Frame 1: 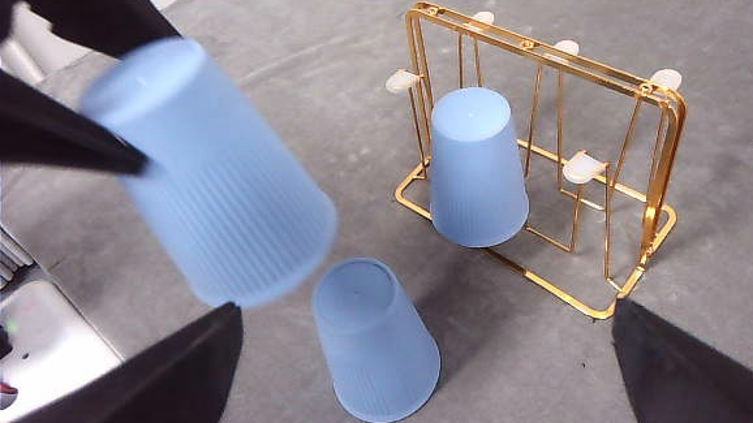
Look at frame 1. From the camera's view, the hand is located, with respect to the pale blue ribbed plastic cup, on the right.
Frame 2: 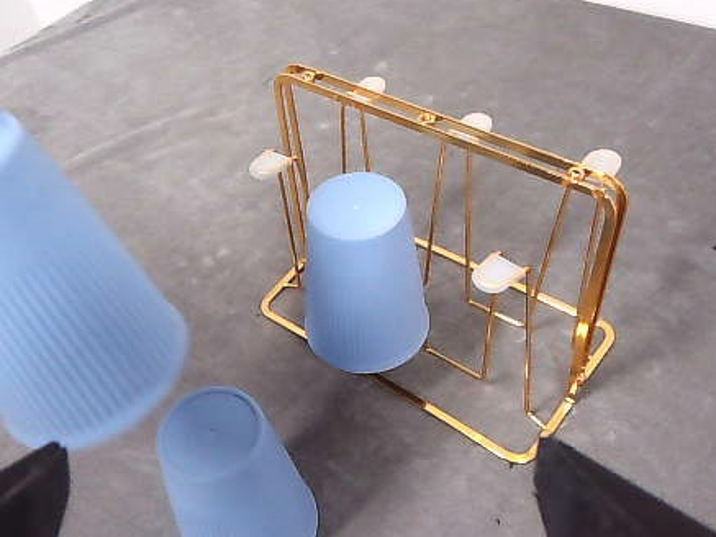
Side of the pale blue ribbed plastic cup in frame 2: left.
